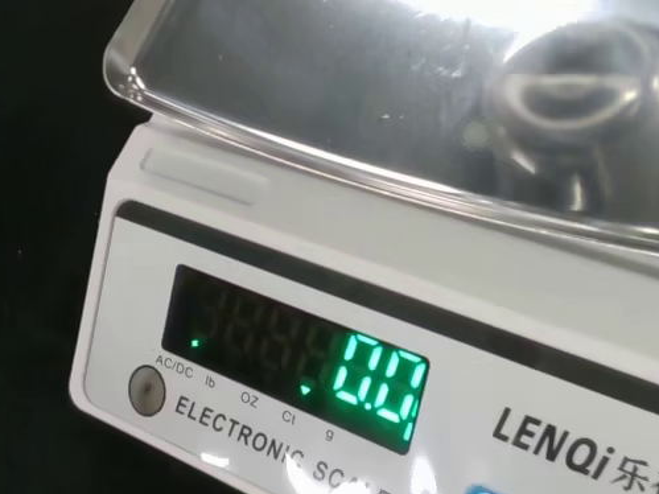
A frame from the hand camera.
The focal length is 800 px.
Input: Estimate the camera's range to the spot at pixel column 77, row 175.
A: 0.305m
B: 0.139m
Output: A
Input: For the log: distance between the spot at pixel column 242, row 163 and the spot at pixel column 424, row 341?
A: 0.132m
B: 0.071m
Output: B
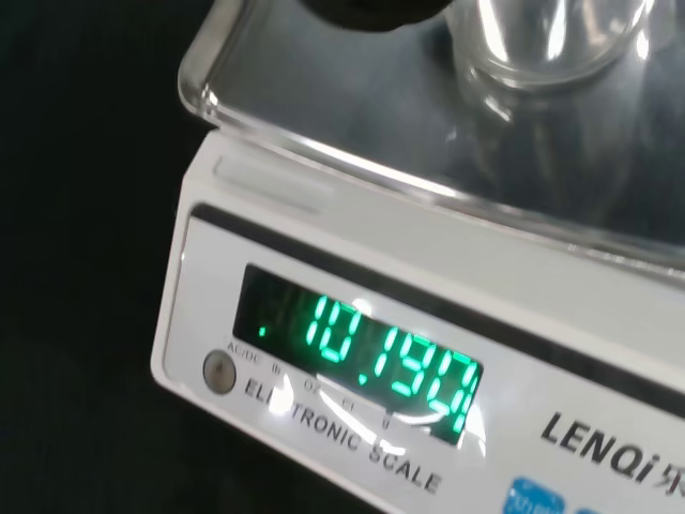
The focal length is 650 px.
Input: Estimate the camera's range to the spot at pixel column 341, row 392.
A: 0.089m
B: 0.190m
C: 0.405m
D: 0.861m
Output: B
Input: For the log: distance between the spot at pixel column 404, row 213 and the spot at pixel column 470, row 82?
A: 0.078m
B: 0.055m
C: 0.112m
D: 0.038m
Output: D
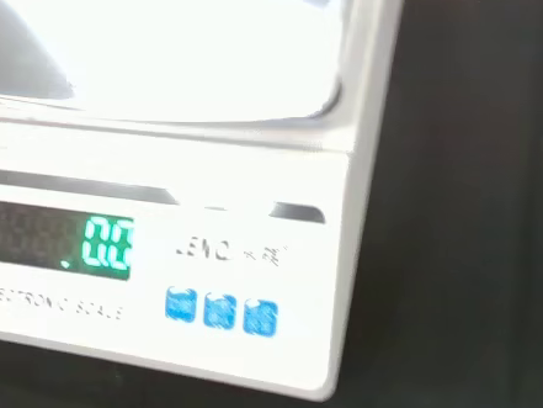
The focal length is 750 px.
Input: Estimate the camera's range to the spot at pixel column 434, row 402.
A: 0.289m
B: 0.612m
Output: A
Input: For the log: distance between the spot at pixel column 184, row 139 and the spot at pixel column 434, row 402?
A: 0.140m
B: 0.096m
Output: A
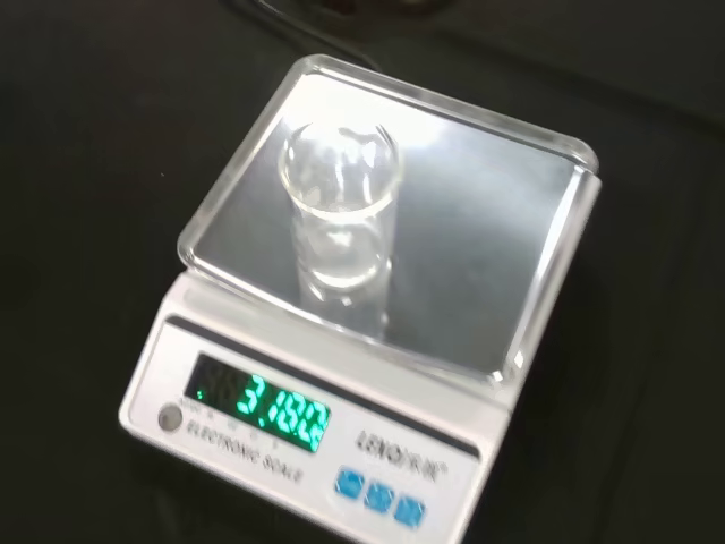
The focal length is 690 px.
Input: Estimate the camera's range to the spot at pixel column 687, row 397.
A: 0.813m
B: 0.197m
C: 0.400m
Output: C
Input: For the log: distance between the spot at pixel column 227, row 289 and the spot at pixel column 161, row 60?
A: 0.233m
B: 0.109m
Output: A
